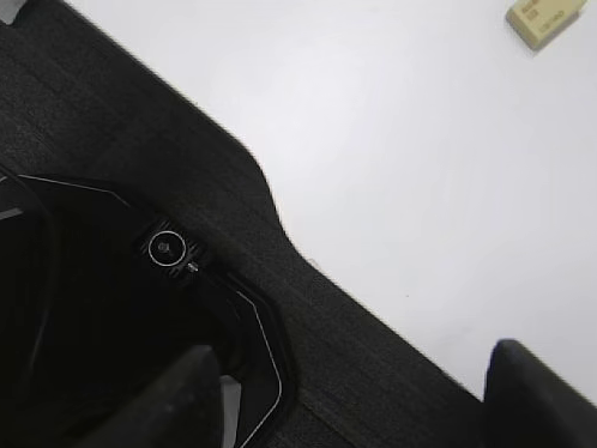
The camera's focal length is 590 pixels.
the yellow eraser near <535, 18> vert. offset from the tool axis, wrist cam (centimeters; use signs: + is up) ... 6
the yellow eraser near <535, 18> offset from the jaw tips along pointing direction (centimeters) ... 20
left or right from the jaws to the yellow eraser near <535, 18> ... right
